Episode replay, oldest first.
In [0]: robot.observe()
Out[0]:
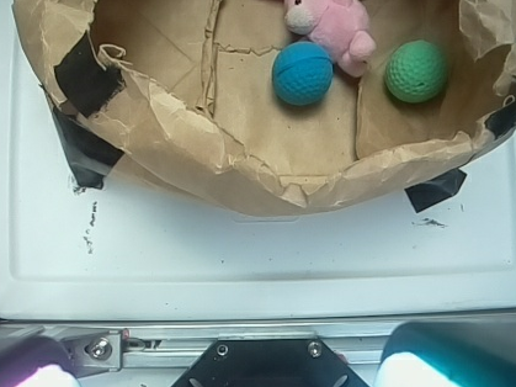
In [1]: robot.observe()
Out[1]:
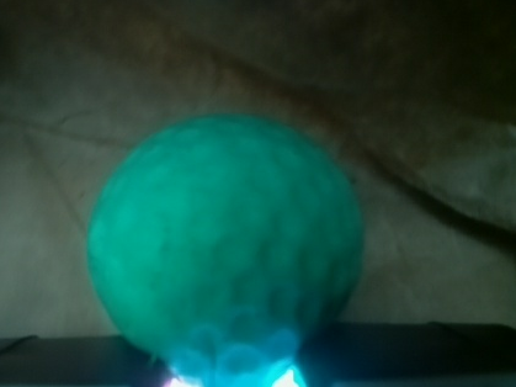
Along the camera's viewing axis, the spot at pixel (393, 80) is 0.064 meters out.
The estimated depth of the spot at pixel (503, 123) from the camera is 0.066 meters.
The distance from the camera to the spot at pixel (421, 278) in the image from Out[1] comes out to 0.077 meters.
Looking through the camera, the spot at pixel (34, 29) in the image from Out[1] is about 0.074 meters away.
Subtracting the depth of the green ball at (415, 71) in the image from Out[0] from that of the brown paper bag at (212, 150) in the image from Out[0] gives -0.108 meters.
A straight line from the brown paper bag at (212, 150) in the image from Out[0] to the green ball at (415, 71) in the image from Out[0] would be 0.171 meters long.
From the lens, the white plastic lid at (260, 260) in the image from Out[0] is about 0.278 meters away.
